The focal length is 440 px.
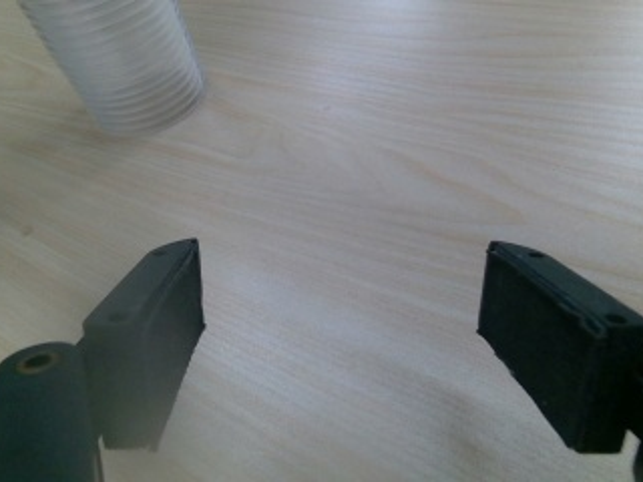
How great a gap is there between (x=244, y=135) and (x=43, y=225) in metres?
0.108

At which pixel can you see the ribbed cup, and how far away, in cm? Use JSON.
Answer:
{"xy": [119, 61], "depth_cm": 20.5}

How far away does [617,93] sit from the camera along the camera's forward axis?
205 mm

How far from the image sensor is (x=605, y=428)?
0.073 metres

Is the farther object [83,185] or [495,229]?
[83,185]

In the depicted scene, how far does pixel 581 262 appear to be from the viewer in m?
0.156

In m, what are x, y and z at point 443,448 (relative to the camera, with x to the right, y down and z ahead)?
(0.035, 0.059, 0.126)

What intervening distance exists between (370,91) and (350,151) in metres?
0.047

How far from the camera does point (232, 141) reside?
223mm

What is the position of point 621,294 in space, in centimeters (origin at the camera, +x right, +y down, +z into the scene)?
(9.8, 1.7, 14.7)

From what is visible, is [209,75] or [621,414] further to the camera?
[209,75]

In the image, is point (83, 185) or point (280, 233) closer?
point (280, 233)

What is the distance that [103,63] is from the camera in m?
0.204

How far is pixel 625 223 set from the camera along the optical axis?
162 millimetres

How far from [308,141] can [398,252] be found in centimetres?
7.9

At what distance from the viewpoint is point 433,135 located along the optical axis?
0.672 ft

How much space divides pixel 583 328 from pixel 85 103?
0.818ft

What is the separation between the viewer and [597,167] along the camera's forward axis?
18.0cm
